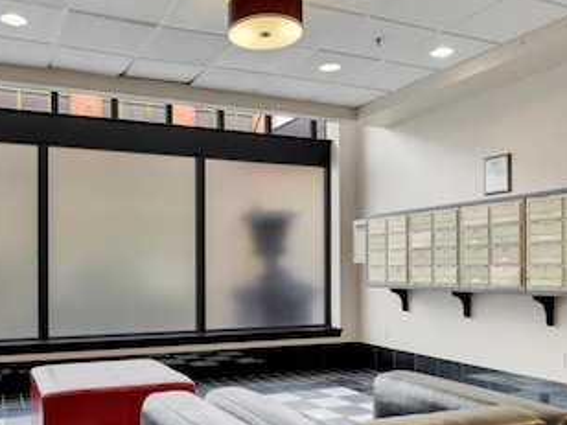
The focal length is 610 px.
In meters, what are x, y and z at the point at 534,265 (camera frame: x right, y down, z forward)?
(1.95, 0.43, 4.98)

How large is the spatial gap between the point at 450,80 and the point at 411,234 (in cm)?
154

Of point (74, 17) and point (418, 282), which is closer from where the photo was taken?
point (74, 17)

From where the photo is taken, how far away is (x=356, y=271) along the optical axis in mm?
7722

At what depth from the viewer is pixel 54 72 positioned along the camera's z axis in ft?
18.1

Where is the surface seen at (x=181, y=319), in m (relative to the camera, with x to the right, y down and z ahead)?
(-1.17, 1.21, 6.73)

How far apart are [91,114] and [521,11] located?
13.7 feet

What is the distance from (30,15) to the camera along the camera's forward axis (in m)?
4.35

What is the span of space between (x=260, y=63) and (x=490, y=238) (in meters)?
2.53

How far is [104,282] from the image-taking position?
6.32 metres

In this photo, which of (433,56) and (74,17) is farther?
(433,56)

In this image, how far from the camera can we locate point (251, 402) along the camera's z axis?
7.47 ft

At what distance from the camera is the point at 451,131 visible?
6.38m

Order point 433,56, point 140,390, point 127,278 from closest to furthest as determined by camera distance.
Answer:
point 140,390, point 433,56, point 127,278

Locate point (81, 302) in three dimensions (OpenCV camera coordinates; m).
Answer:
(-2.13, 0.95, 6.19)

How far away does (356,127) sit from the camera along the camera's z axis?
7790 millimetres

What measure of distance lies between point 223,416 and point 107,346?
442 centimetres

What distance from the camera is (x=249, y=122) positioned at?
746cm

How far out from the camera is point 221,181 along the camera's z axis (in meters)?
7.13

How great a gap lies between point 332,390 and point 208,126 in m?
3.28

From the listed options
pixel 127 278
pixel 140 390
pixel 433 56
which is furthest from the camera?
pixel 127 278

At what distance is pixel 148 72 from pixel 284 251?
2.83 m
